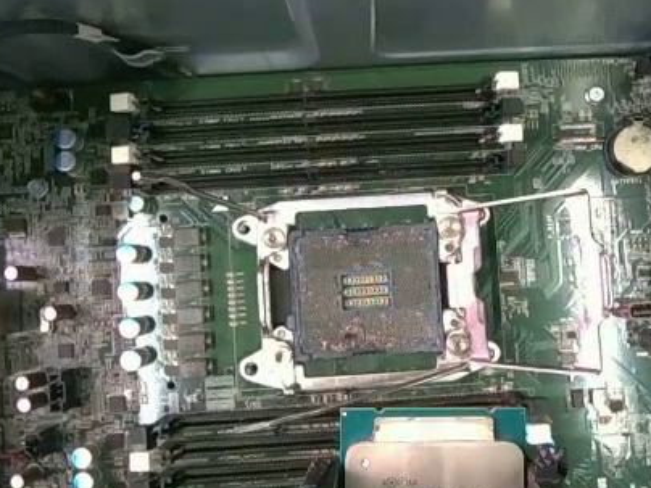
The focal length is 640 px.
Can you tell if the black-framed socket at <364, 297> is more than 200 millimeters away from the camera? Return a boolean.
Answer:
True
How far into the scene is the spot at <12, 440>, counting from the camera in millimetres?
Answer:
265
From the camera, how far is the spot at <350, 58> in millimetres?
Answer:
254
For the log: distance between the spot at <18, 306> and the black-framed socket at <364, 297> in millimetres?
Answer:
137
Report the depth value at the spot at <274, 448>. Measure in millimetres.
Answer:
254
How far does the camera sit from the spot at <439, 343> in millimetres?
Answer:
249
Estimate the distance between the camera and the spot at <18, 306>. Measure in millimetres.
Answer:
266
